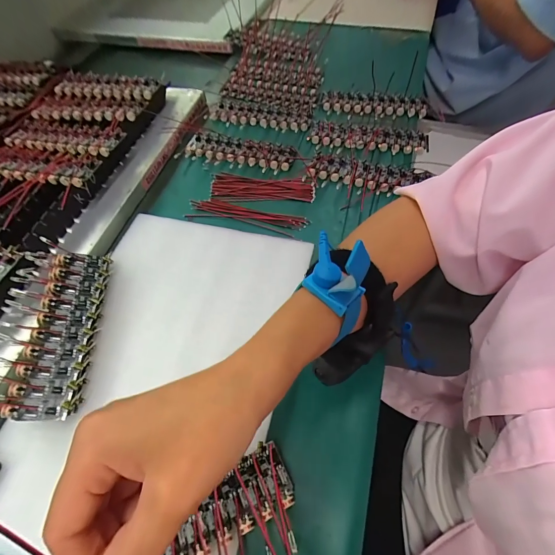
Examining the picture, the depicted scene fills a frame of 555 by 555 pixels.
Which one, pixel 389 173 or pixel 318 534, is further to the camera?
pixel 389 173

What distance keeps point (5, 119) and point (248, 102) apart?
0.35 meters

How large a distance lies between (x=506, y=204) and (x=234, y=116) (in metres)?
0.42

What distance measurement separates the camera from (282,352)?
154 millimetres

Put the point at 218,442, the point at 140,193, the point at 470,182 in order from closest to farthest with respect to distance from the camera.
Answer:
1. the point at 218,442
2. the point at 470,182
3. the point at 140,193

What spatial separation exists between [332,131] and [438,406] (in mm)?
390

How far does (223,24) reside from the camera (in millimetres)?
606

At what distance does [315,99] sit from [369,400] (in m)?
0.45

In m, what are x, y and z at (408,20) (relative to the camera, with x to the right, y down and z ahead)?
(0.289, -0.565, 0.699)

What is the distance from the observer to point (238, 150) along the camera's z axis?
0.45 meters

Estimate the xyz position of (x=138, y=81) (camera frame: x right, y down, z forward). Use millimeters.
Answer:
(-207, -291, 472)

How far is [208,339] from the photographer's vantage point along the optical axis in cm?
30.7

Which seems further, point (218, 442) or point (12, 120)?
point (12, 120)

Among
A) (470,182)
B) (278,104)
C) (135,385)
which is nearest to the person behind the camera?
(470,182)

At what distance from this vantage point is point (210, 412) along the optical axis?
0.13 meters

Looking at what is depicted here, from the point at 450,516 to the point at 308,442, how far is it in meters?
0.15

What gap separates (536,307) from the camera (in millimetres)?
197

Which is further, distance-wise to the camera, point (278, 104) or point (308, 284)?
point (278, 104)

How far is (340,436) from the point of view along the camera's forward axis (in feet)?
0.86

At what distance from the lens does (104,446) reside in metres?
0.12

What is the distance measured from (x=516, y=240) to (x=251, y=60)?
581 millimetres

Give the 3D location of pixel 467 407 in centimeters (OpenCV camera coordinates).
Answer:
(13.8, 9.4, 23.0)

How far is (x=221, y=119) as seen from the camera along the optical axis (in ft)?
1.62
